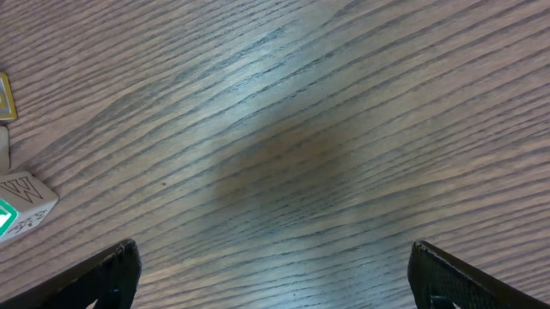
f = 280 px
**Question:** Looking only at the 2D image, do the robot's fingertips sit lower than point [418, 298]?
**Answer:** no

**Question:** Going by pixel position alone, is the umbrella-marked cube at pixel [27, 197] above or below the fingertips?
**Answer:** above

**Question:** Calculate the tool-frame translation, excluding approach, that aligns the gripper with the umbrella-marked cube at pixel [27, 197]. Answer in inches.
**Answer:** left 6.2 inches and down 1.1 inches

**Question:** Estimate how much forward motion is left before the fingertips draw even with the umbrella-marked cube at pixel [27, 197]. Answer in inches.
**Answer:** 3.0 inches

